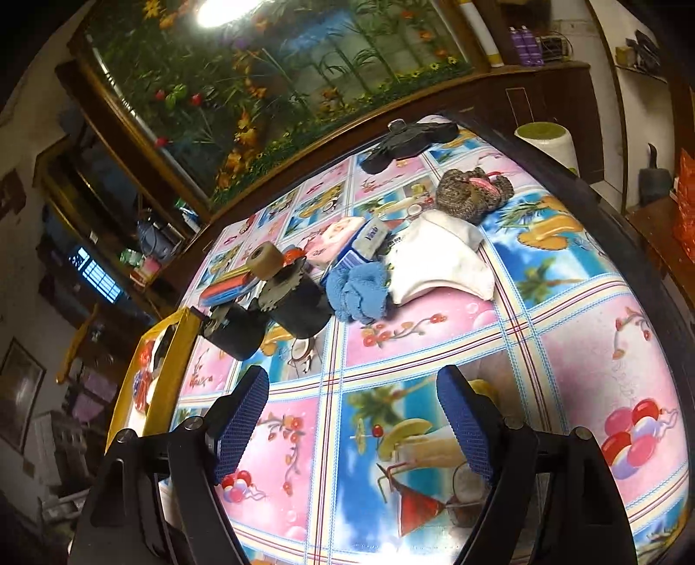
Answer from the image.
Operator: How far away from the viewer does the point at (437,213) sit (millimetres)?
Robot: 205
Operator: I want to know how far the point at (194,390) is from the point at (306,80). Answer in millimetres.
Robot: 1374
Operator: Which is farther out, the point at (346,437) or the point at (306,80)?
Robot: point at (306,80)
Operator: What's the range from the camera to the point at (355,101) (millimetres)?
Robot: 1053
Operator: Which of the point at (547,314) and the point at (517,295) is at the front, depth-wise?
Robot: point at (547,314)
Operator: quick q: the point at (194,390) under 220mm from the cam? Write 1 for yes and 0 for no.
Robot: 0
